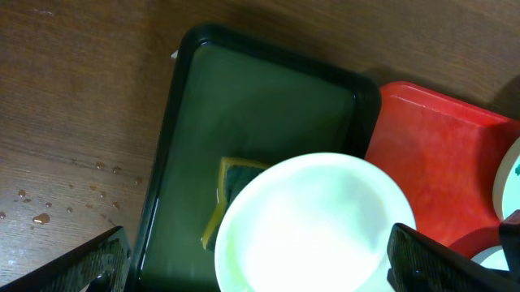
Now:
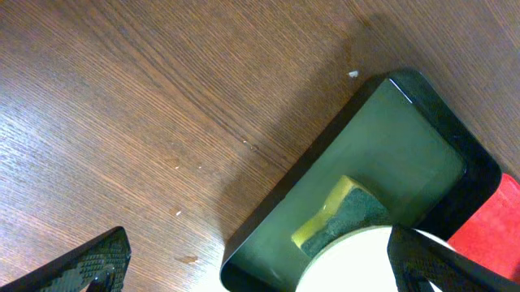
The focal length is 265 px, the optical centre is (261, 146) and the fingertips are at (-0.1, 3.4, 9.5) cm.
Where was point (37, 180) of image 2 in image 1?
out of view
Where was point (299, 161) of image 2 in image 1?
[156, 162]
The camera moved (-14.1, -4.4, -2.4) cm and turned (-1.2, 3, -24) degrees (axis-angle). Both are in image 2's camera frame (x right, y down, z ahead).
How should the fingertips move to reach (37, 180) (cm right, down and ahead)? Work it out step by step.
Match in image 1: out of view, so can't triangulate
Estimated depth ≈ 23.9 cm
Right of the camera ≈ -20.5 cm
Down from the camera ≈ 3.1 cm
Offset = (right, down, depth) - fingertips = (-20.5, 3.1, 23.9) - (-0.1, 3.4, 9.5) = (-20.4, -0.3, 14.4) cm
If I closed now, would that point be between the fingertips? no
